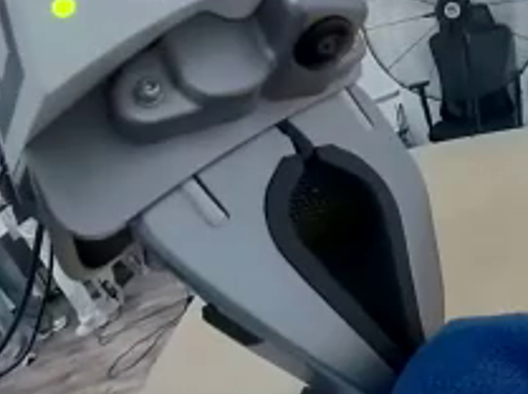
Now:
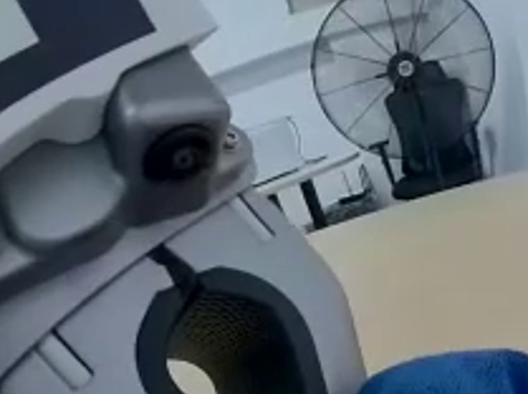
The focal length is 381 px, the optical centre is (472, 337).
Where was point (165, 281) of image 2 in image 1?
[289, 149]
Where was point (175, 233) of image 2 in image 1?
[297, 111]
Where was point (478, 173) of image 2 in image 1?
[518, 121]
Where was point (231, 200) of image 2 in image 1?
[340, 92]
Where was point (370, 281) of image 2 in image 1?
hidden
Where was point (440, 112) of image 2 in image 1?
[485, 58]
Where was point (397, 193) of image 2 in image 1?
[433, 135]
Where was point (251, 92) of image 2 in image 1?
hidden
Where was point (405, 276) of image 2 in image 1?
[451, 205]
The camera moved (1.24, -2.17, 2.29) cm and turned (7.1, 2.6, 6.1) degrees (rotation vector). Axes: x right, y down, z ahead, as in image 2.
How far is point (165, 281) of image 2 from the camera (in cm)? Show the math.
In image 1: (289, 149)
Lens distortion: too large to triangulate
Depth by eye ≈ 7.9 cm
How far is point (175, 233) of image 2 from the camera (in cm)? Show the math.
In image 1: (297, 111)
Lens distortion: too large to triangulate
Depth by eye ≈ 8.2 cm
